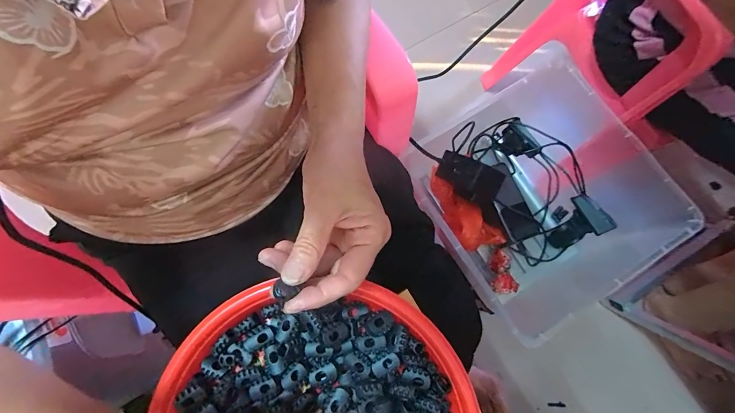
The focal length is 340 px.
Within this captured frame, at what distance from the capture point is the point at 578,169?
1.872 ft

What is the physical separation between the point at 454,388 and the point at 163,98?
11.33 inches

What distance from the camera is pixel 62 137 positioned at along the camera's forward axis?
210 millimetres

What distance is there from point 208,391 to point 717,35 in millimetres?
578

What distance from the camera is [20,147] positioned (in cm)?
20.0

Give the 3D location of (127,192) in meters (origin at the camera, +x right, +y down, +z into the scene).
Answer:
(-0.194, -0.011, 0.276)

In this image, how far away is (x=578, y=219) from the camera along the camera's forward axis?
22.66 inches

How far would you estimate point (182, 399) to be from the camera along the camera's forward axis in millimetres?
253

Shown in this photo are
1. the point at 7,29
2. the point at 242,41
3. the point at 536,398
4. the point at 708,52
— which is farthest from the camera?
the point at 536,398

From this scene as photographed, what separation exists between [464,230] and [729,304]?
1.800 ft

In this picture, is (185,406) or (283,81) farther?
(283,81)

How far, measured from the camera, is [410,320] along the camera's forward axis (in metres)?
0.265

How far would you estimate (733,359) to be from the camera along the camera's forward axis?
1.775 feet

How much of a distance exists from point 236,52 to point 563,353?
2.940 ft

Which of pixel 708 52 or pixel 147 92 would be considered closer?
pixel 147 92

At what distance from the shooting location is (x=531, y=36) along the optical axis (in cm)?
73.8

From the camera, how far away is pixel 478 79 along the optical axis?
87.0 centimetres

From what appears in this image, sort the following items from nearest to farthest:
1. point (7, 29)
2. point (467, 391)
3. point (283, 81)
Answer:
point (7, 29) < point (467, 391) < point (283, 81)

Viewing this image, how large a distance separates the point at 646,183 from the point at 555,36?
1.130 feet

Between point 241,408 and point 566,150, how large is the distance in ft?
1.921

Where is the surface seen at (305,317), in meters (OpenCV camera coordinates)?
(-0.048, 0.086, 0.265)

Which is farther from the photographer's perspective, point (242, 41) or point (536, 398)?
point (536, 398)

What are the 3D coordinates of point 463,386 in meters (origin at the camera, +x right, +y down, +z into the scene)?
(0.071, 0.133, 0.252)
